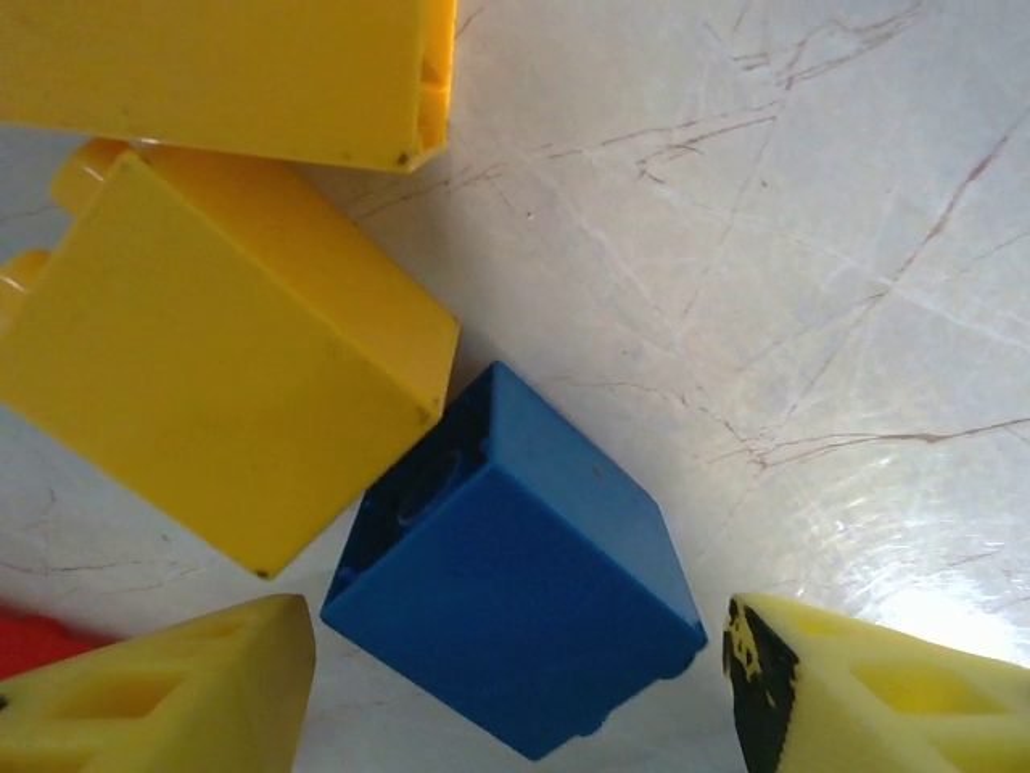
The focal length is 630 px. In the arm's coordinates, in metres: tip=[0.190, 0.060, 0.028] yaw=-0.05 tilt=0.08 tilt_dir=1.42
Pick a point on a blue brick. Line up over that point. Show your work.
Blue brick: at (515, 620)
Going straight down, the gripper lands at: (517, 627)
Gap right in the image ≈ 0.000 m
Gap up in the image ≈ 0.011 m
Image right, in the arm's axes = (cos(yaw), sin(yaw)) = (cos(-0.05), sin(-0.05)) = (0.999, -0.050)
Image up, in the arm's axes = (-sin(yaw), cos(yaw)) = (0.050, 0.999)
Move = gap right × image right + gap up × image up = 0.000 × (0.999, -0.050) + 0.011 × (0.050, 0.999) = (0.001, 0.011) m
New position = tip + move = (0.190, 0.060) + (0.001, 0.011) = (0.191, 0.071) m
Distance to move = √(0.001² + 0.011²) = 0.011 m
Already lined up (within 0.02 m)? 0.011 < 0.02, so yes
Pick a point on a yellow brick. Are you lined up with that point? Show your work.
Yellow brick: at (226, 355)
Going straight down, the gripper lands at: (517, 627)
Gap right in the image ≈ -0.029 m
Gap up in the image ≈ 0.047 m
Image right, in the arm's axes = (cos(yaw), sin(yaw)) = (cos(-0.05), sin(-0.05)) = (0.999, -0.050)
Image up, in the arm's axes = (-sin(yaw), cos(yaw)) = (0.050, 0.999)
Move = gap right × image right + gap up × image up = -0.029 × (0.999, -0.050) + 0.047 × (0.050, 0.999) = (-0.027, 0.048) m
New position = tip + move = (0.190, 0.060) + (-0.027, 0.048) = (0.163, 0.108) m
Distance to move = √((-0.027)² + 0.048²) = 0.055 m
Lined up (within 0.02 m)? 0.055 ≥ 0.02, so no
